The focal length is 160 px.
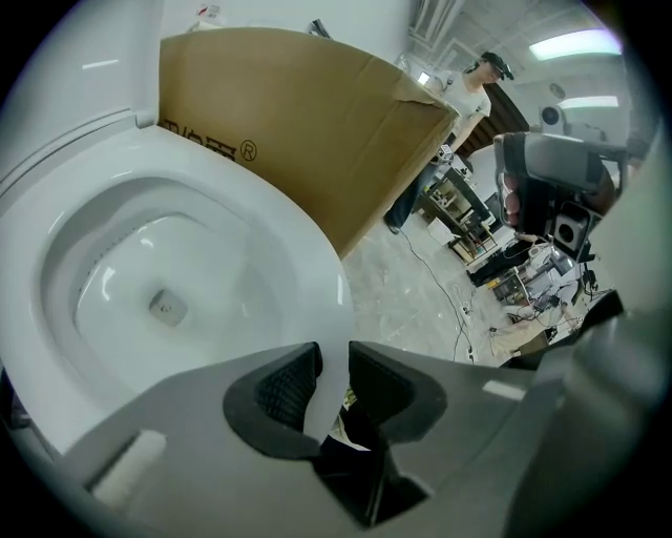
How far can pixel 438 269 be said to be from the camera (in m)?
1.514

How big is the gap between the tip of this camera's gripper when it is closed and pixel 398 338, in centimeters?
77.8

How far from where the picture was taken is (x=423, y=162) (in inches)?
6.65

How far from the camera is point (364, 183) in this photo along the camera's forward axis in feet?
0.644

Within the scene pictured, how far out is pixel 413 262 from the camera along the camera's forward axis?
1.284m

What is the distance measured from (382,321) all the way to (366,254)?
43.1cm

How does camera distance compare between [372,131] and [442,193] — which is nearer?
[372,131]

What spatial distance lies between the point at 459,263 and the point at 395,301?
222.0 centimetres

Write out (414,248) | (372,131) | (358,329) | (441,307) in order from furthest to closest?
1. (414,248)
2. (441,307)
3. (358,329)
4. (372,131)

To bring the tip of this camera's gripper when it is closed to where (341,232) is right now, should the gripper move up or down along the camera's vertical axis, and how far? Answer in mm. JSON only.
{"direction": "up", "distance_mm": 109}

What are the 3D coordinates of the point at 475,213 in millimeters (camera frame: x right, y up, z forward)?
(2387, 859, 2009)

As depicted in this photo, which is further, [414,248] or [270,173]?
[414,248]

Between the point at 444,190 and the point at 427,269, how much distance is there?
1861 mm

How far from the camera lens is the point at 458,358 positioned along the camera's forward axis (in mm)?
881

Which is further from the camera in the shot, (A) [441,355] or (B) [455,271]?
(B) [455,271]

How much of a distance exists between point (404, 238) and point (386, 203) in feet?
4.687

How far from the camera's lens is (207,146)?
0.196 meters

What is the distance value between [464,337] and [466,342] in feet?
0.143

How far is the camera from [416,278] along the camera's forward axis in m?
1.153

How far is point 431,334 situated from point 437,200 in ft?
7.744

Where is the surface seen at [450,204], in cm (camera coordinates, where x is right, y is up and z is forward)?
(207.6, 106.2, 224.8)

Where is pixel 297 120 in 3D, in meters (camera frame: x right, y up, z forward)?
(-0.043, 0.187, 0.158)

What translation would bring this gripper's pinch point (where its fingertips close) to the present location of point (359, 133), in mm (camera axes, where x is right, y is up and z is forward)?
(26, 211, 45)

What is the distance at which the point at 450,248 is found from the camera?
7.790ft

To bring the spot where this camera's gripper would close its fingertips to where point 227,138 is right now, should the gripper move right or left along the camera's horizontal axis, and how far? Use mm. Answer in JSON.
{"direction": "left", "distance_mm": 174}

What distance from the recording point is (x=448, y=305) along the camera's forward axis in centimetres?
122.1

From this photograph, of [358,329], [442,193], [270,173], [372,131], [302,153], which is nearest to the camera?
[372,131]
